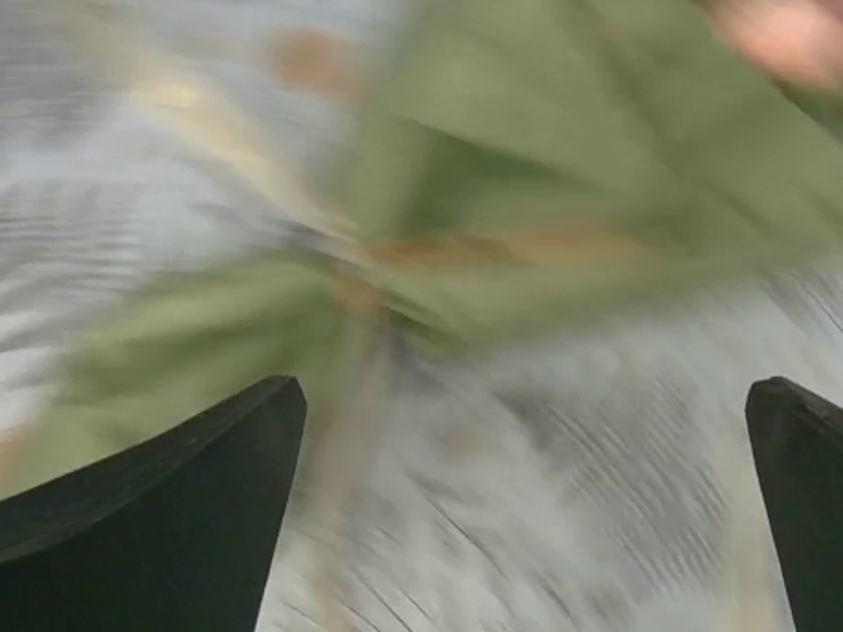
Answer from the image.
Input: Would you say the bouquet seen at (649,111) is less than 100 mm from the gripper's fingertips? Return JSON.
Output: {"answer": false}
